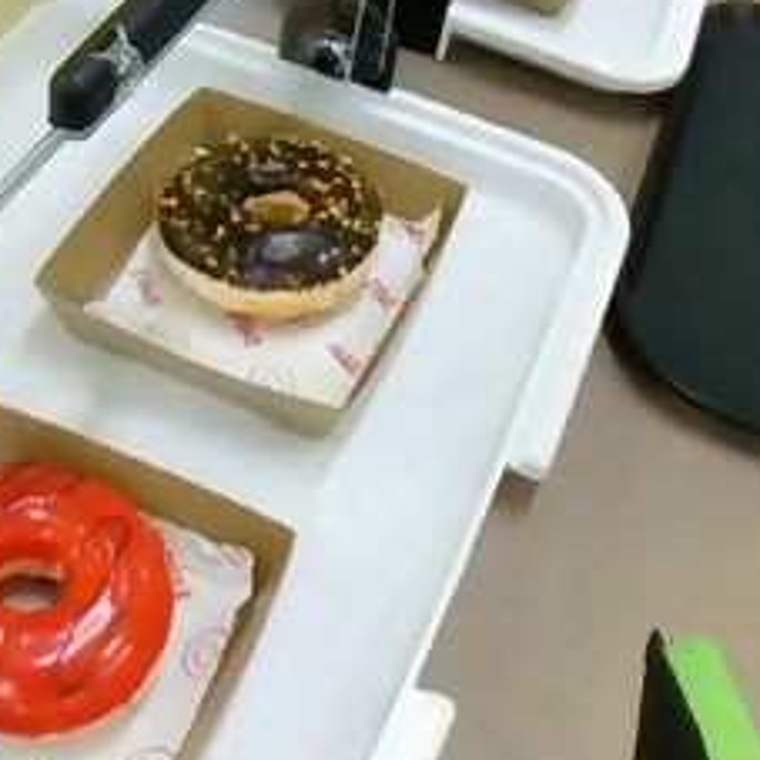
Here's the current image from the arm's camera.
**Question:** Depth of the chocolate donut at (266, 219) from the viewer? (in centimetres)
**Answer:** ~49.5 cm

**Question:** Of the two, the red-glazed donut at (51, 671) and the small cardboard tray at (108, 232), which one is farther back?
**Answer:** The small cardboard tray

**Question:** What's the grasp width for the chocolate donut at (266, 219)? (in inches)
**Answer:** ~3.5 in

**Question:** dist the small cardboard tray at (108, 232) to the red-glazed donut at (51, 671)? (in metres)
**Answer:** ~0.198 m

